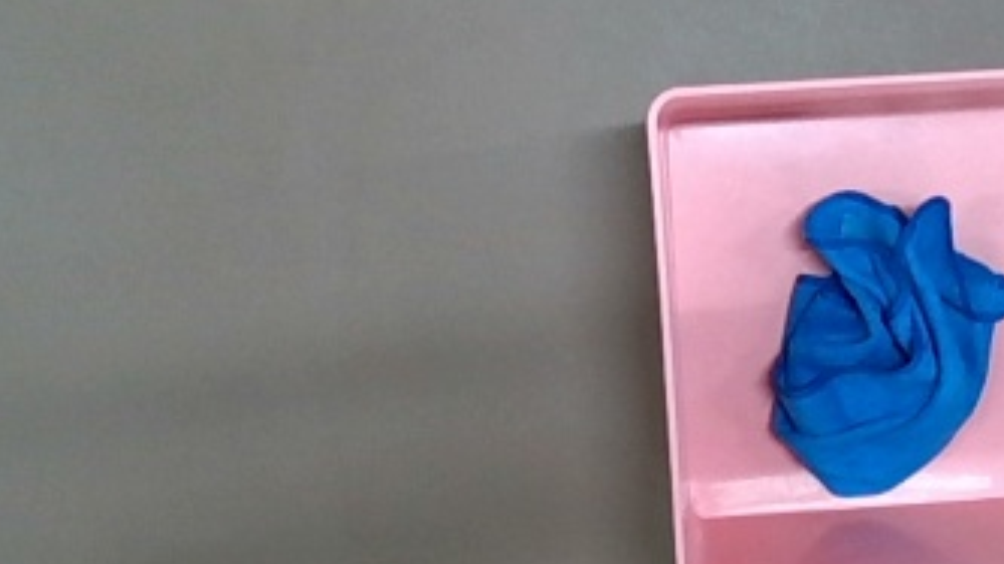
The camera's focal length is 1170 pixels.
In this gripper camera view, is the cloth at [887, 339] too wide to fit between fingers that open to 3 inches? -> Yep
Picture the camera frozen in place: which way must the cloth at [887, 339] move to reach the horizontal centre of the image? -> Left
